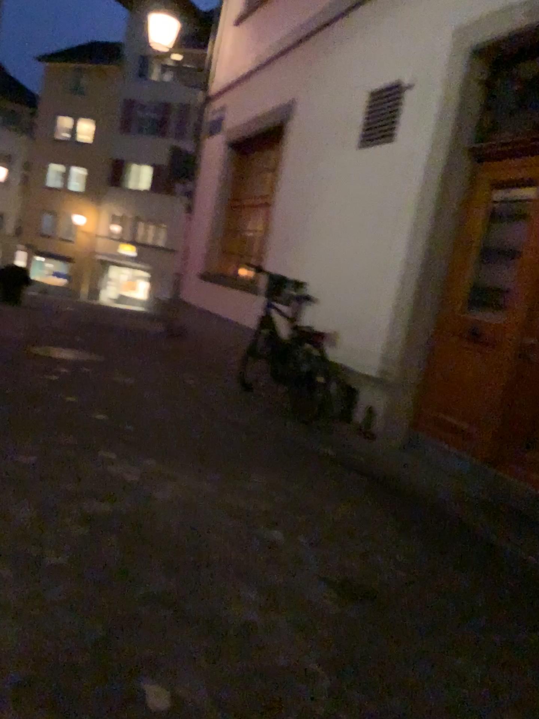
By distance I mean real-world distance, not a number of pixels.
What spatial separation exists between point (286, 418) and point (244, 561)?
2432 mm

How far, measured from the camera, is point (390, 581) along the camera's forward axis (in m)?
2.50

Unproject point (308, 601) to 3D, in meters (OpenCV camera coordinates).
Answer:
(0.15, 0.93, 2.25)

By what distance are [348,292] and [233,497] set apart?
2.23 metres

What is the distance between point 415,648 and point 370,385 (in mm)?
2534

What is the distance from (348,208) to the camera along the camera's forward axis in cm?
495

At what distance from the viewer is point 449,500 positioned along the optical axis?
356cm

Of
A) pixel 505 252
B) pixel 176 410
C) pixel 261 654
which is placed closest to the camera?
pixel 261 654

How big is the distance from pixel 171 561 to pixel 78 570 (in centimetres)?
36

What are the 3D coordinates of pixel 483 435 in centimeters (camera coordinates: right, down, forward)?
(140, 55, 393)

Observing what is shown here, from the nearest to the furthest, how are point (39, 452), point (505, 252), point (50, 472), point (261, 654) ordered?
point (261, 654) → point (50, 472) → point (39, 452) → point (505, 252)

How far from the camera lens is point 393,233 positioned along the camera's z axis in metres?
4.36

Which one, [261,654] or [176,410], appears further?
[176,410]

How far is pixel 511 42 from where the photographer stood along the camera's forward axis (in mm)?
3879

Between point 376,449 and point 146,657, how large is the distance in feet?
9.10

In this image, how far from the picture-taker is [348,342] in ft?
15.4

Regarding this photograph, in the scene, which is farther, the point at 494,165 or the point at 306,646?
the point at 494,165

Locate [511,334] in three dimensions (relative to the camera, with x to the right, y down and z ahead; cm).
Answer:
(152, -11, 378)

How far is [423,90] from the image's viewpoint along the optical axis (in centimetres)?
427

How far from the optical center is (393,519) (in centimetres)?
319

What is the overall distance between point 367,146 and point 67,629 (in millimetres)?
4073

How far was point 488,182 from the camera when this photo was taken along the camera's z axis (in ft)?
13.4

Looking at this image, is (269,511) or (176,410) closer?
(269,511)
